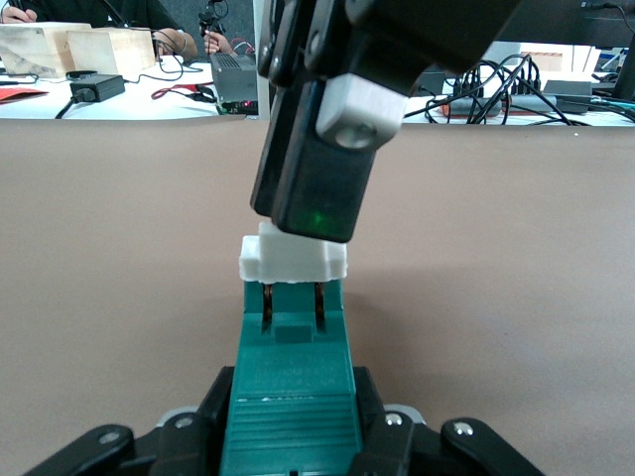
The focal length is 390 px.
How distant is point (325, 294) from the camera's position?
0.161m

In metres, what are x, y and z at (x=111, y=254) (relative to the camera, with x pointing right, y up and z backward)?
(-0.137, -0.008, -0.251)

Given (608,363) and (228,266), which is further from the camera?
(228,266)

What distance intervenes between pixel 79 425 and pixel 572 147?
572mm

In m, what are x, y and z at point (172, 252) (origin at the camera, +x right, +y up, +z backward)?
(-0.099, -0.007, -0.256)

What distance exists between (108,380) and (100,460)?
0.080 m

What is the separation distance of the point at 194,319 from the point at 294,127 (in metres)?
0.130

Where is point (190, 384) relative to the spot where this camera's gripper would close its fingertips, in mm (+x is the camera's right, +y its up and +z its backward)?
(-47, 0, -3)

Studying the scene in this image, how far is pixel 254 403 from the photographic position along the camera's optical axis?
4.85 inches

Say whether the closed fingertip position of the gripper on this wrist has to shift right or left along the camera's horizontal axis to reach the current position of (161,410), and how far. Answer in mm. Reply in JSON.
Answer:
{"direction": "left", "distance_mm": 55}

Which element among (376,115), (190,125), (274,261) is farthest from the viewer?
(190,125)

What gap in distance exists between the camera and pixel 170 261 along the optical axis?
0.247m

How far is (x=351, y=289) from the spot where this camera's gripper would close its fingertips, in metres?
0.078

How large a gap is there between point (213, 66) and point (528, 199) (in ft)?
1.840

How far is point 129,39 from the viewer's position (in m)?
0.887

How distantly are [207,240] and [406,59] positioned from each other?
0.206 m

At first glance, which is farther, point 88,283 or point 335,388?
point 88,283

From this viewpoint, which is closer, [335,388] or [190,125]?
[335,388]

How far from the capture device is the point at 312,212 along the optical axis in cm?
11.7

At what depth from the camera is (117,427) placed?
0.363ft

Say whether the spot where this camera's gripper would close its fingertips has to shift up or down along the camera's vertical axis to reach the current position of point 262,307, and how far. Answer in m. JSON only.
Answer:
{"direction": "up", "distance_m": 0.035}

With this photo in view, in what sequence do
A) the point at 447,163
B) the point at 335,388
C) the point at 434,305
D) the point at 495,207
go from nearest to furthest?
1. the point at 335,388
2. the point at 434,305
3. the point at 495,207
4. the point at 447,163

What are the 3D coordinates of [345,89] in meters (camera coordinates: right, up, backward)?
(0.006, 0.038, -0.095)

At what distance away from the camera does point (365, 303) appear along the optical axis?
0.217m

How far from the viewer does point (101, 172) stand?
37.1 cm

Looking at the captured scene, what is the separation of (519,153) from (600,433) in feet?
1.239

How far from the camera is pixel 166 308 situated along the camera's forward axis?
0.682 feet
